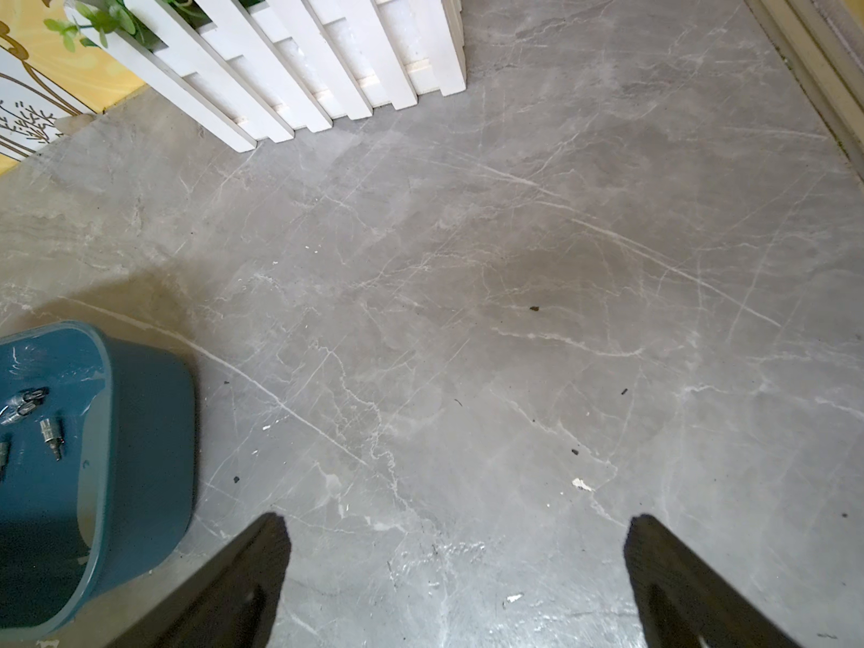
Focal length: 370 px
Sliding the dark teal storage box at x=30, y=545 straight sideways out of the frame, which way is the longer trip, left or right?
Right
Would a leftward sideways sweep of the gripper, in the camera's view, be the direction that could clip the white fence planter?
Yes
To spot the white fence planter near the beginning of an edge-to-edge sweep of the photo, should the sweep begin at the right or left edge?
Left
